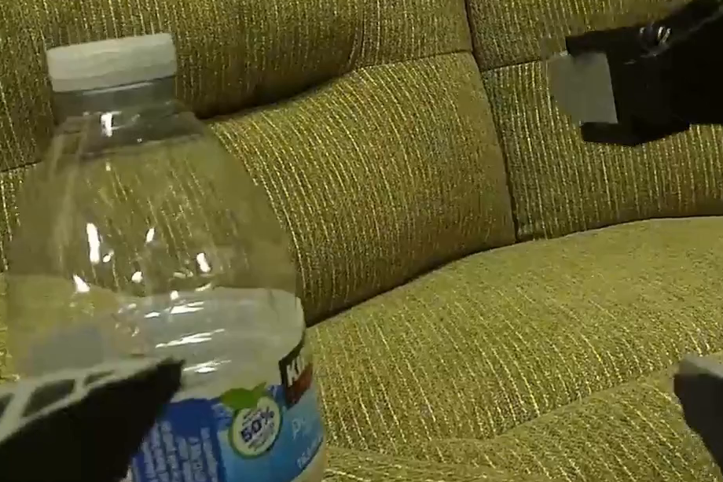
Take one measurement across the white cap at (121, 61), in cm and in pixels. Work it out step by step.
Real span ≈ 2.7 cm
Edges: (48, 73), (175, 54)
Span in the image = sqrt((175 - 48)^2 + (73 - 54)^2) = 128 px
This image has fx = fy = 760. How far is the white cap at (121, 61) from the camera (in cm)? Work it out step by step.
Distance = focal length * real span / span in the image = 760 * 2.7 / 128 = 16.0 cm
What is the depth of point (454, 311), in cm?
61.6
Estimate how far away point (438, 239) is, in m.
0.783
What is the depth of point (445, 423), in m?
0.464
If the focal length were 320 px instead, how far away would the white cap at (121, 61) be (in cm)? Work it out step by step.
Distance = focal length * real span / span in the image = 320 * 2.7 / 128 = 6.8 cm
